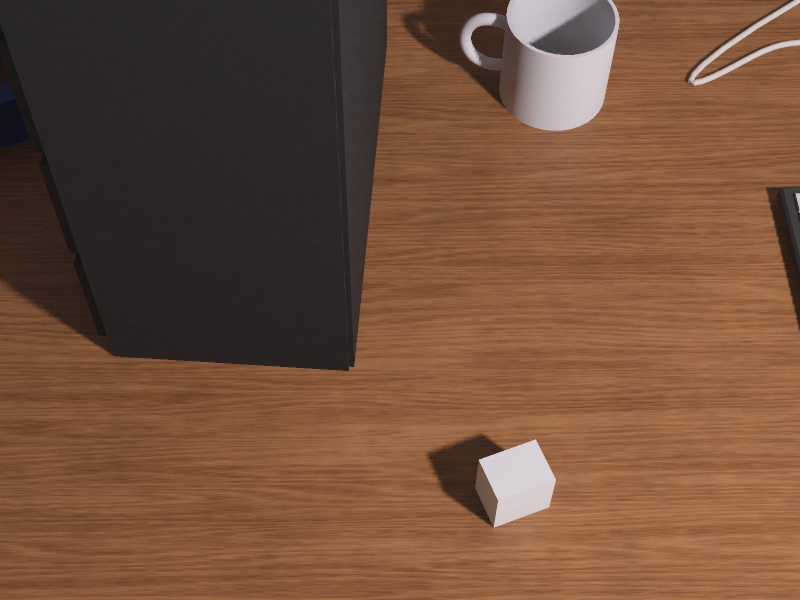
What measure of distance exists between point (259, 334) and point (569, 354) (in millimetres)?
223

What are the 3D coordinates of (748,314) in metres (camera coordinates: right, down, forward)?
(0.257, 0.011, 0.958)

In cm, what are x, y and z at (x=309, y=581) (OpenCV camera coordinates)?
(-5.9, 18.2, 84.1)

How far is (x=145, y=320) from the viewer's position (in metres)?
0.890

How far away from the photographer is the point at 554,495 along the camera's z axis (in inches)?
34.50

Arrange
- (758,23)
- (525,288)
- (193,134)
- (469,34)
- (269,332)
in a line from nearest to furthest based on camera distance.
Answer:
(193,134), (269,332), (525,288), (469,34), (758,23)

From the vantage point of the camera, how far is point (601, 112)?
3.496 feet

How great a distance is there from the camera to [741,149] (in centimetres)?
104.5

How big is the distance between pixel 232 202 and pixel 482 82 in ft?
1.227

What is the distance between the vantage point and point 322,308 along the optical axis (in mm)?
862

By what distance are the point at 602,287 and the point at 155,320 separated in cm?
32.9

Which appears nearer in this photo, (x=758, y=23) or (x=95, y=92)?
(x=95, y=92)

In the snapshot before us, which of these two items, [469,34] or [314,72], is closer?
[314,72]

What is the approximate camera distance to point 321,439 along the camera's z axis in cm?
89.8

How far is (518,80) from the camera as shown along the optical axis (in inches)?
40.42

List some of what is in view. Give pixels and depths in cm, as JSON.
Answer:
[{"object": "block", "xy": [514, 483], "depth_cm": 83.4}]

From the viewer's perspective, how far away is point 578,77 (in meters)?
1.005

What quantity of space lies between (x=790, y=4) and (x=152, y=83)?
659 mm
